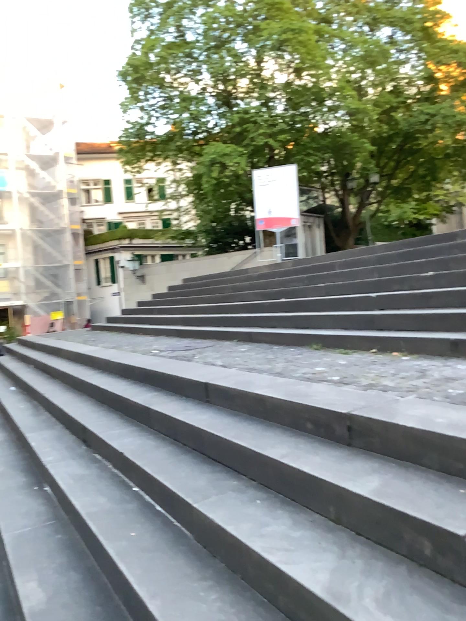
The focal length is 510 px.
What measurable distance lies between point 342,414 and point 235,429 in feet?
2.28

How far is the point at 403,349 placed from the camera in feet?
12.6

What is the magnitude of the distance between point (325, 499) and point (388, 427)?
15.0 inches

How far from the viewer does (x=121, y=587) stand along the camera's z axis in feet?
6.55

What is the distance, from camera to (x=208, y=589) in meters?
1.72

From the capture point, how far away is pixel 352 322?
475 centimetres

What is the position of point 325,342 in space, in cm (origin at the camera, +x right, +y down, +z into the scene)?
(83, 34, 453)

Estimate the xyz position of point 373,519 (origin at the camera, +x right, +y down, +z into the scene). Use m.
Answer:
(0.45, 0.68, 1.62)

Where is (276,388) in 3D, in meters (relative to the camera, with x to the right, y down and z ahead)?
(0.25, 0.47, 2.84)

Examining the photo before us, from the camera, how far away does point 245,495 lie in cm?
212

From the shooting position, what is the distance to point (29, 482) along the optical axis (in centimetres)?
345

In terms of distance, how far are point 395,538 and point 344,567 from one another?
19 cm

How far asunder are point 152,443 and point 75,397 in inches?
80.6

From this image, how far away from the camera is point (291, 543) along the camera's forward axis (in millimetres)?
1687

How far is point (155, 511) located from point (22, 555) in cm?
68

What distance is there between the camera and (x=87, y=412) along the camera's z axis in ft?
13.8

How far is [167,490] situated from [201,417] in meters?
0.72

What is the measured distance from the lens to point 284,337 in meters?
4.95
